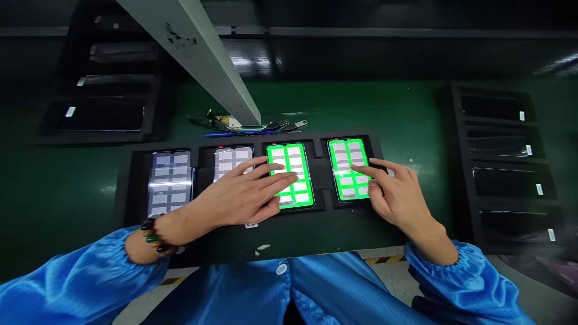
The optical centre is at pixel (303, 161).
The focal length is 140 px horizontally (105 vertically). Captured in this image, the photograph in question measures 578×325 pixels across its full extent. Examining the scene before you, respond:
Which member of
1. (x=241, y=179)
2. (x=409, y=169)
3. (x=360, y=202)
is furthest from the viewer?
(x=360, y=202)

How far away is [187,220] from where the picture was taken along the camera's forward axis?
6.91 inches

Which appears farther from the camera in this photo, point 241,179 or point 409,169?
point 409,169

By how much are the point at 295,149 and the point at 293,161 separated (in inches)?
1.19

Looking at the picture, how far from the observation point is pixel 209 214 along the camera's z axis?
182 millimetres

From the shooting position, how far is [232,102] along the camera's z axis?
0.703ft

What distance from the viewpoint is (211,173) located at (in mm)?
270

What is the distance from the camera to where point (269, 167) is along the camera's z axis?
0.207 m

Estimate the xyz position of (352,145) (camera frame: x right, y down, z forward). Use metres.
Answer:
(0.104, -0.044, 0.296)

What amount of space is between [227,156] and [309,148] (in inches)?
6.49

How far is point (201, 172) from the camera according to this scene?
0.273 meters

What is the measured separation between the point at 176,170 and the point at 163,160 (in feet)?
0.122

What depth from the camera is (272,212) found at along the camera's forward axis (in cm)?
21.0

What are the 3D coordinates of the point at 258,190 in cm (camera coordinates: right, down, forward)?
(-6.3, 5.4, 19.6)

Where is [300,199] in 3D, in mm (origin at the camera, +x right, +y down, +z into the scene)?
(-7, 95, 264)

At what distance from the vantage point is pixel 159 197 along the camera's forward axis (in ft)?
0.840

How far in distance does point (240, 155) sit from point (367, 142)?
0.262 metres

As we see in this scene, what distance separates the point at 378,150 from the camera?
290 millimetres

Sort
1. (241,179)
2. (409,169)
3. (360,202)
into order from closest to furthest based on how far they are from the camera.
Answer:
1. (241,179)
2. (409,169)
3. (360,202)

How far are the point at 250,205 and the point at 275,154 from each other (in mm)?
134

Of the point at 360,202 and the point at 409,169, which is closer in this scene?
the point at 409,169

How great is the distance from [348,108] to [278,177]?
11.31 inches
